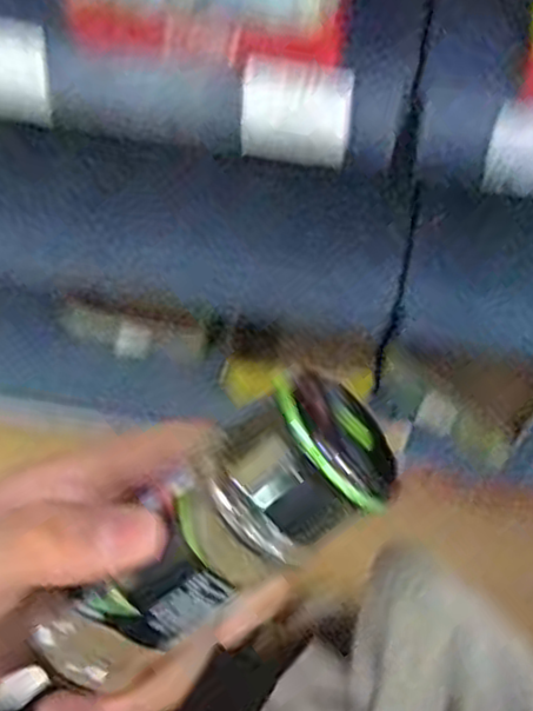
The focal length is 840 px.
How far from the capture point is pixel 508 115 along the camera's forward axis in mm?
543

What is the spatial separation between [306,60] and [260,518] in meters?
0.42

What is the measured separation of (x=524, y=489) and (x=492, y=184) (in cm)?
73.2

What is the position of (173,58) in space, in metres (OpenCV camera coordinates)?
(-0.054, -0.180, 0.570)

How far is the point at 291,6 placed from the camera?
1.775 feet

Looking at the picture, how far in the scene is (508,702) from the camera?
22.1cm

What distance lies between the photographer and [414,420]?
1.15 m

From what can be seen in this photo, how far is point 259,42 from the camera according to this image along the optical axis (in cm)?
55.5

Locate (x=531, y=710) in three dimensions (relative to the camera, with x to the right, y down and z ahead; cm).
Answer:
(7.5, 10.0, 21.8)

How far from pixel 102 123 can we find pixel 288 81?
0.481 ft

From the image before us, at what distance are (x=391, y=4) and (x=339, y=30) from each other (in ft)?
0.11

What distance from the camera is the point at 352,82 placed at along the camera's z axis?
1.839 feet

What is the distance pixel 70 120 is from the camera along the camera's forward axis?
62.9 centimetres

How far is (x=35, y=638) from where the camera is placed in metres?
0.23

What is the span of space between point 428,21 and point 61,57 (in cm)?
23.0

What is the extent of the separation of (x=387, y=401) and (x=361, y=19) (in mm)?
665

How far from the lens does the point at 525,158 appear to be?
55.7cm

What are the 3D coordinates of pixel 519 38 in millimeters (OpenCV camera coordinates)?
(156, -189, 533)
